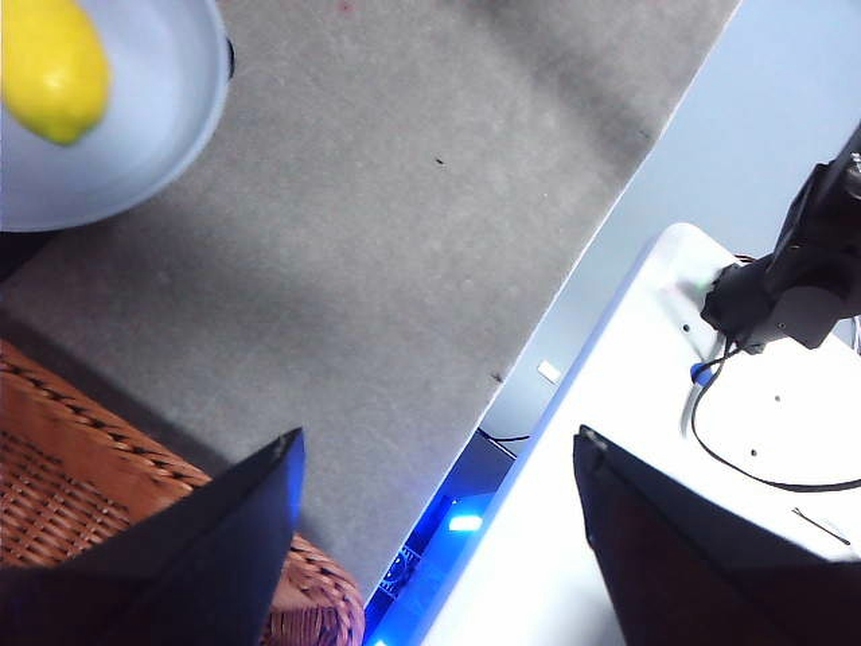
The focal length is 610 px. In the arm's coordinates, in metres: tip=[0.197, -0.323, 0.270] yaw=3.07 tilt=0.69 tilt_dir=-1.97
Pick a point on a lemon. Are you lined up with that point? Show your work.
Lemon: pixel (55, 61)
Spot straight below the gripper: (333, 486)
Gap right in the picture ~ -0.166 m
Gap up in the picture ~ 0.222 m
Picture right, in the arm's axes = (cos(yaw), sin(yaw)) = (cos(3.07), sin(3.07)) = (-0.997, 0.072)
Picture up, in the arm's axes = (-sin(yaw), cos(yaw)) = (-0.072, -0.997)
Move = gap right * picture right + gap up * picture up = -0.166 * (-0.997, 0.072) + 0.222 * (-0.072, -0.997) = (0.150, -0.233) m
Goal = tip + move = (0.197, -0.323) + (0.150, -0.233) = (0.347, -0.556) m
Length of the move = sqrt(0.150**2 + (-0.233)**2) = 0.277 m
Lined up (within 0.02 m)? 0.277 >= 0.02, so no
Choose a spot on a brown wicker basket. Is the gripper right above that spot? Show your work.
Brown wicker basket: pixel (82, 474)
Spot straight below the gripper: (333, 486)
Gap right in the picture ~ -0.133 m
Gap up in the picture ~ 0.006 m
Picture right, in the arm's axes = (cos(yaw), sin(yaw)) = (cos(3.07), sin(3.07)) = (-0.997, 0.072)
Picture up, in the arm's axes = (-sin(yaw), cos(yaw)) = (-0.072, -0.997)
Move = gap right * picture right + gap up * picture up = -0.133 * (-0.997, 0.072) + 0.006 * (-0.072, -0.997) = (0.132, -0.016) m
Goal = tip + move = (0.197, -0.323) + (0.132, -0.016) = (0.329, -0.339) m
Length of the move = sqrt(0.132**2 + (-0.016)**2) = 0.133 m
Lined up (within 0.02 m)? 0.133 >= 0.02, so no
